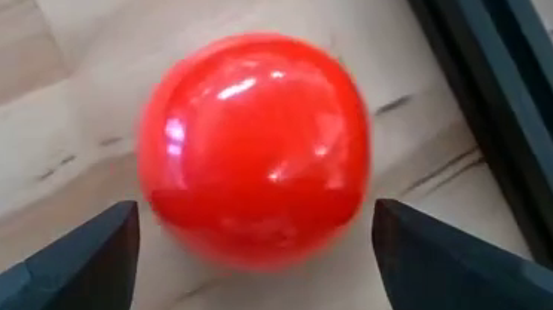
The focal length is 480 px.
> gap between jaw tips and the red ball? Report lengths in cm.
About 2.2 centimetres.
